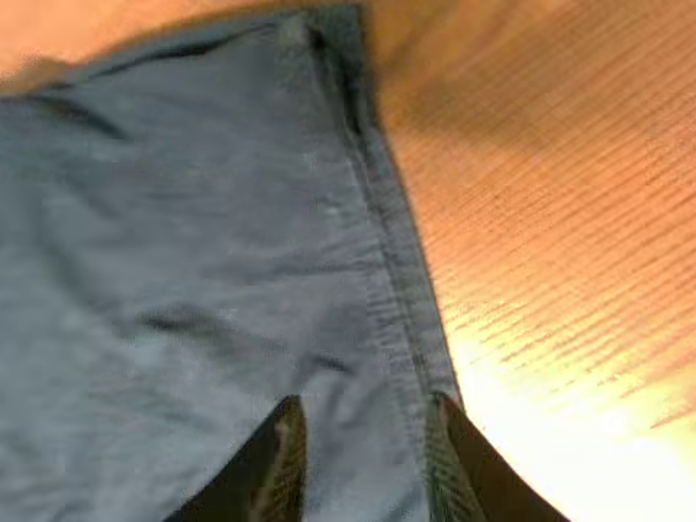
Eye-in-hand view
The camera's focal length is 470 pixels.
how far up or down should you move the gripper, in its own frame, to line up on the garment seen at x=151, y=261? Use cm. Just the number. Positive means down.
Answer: 2.4
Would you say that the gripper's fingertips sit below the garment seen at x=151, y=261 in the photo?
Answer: yes
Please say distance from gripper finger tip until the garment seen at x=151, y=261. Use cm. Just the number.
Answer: 17.0
